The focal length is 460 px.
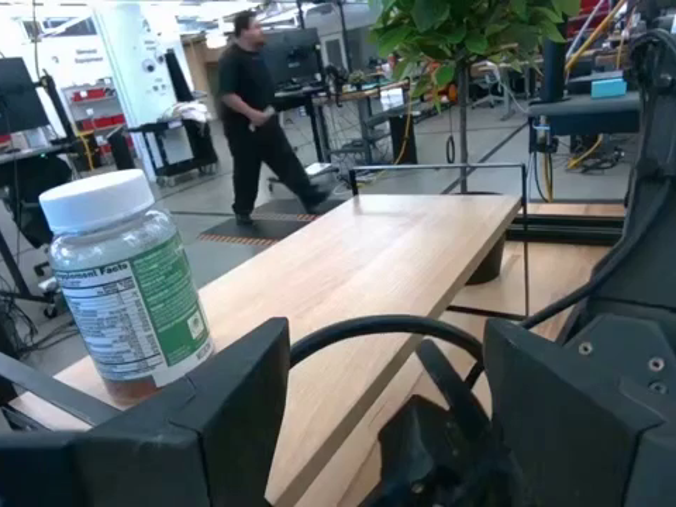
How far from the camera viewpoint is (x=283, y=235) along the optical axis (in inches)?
133.39

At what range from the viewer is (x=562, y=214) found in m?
0.718

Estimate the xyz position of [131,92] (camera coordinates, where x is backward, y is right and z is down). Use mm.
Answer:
(-5196, -2336, -1826)

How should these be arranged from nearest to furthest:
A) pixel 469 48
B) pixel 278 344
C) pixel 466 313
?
pixel 278 344 → pixel 469 48 → pixel 466 313

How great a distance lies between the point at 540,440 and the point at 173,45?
624.2 centimetres

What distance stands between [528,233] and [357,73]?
437.9 centimetres

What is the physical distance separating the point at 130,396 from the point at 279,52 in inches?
162.99

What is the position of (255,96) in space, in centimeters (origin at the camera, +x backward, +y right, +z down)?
(-320.6, -57.5, -109.8)

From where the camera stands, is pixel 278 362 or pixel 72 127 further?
pixel 72 127

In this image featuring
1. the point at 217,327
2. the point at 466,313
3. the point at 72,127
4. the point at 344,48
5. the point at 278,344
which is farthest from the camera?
the point at 344,48

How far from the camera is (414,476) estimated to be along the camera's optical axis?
0.207 m

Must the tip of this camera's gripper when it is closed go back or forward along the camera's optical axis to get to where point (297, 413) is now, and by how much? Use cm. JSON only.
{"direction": "forward", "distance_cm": 10.5}

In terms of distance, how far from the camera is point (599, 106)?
877mm

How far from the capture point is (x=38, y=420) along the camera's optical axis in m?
0.248

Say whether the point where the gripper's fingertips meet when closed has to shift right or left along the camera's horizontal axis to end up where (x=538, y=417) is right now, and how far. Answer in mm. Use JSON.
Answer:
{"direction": "right", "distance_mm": 23}

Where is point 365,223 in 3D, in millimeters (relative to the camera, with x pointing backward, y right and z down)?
(-462, 28, -30)

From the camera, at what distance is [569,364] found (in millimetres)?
78

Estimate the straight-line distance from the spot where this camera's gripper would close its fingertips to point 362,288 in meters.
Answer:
0.216

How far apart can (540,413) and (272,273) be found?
31.1 centimetres

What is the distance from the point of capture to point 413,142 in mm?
4491

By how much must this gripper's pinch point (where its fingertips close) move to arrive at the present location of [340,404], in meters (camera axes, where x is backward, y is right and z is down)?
(-0.107, -0.011, 0.052)

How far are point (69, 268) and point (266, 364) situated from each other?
173 mm

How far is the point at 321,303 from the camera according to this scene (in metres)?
0.314

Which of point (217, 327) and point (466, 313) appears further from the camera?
point (466, 313)

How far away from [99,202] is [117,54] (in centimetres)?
575.9

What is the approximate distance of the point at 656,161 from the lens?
266 mm

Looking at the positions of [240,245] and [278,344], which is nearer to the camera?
[278,344]
